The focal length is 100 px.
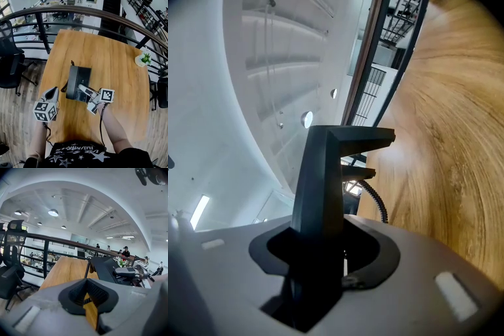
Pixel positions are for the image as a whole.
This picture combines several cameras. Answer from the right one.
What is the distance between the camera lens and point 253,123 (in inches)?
43.52

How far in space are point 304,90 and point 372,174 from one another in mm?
4902

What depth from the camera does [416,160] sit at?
188 mm

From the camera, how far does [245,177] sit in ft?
7.101

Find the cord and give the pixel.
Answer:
(376, 198)

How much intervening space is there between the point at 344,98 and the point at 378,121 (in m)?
6.081

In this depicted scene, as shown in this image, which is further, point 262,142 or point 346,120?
point 262,142

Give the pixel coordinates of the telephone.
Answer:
(324, 184)

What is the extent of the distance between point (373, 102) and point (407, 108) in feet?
20.369

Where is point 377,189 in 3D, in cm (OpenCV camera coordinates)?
(14.2, 7.4, 32.4)

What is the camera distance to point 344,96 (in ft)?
17.089

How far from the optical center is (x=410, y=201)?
16.2cm

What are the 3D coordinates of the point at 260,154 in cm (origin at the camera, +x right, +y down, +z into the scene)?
(-145.4, -27.9, 157.9)

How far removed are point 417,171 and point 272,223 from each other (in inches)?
9.74

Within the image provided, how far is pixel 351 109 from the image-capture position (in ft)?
2.148

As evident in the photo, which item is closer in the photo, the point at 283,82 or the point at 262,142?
the point at 262,142

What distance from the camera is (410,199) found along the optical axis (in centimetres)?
16.5

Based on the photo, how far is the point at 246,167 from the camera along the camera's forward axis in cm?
213.4

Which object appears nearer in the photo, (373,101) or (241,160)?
(241,160)
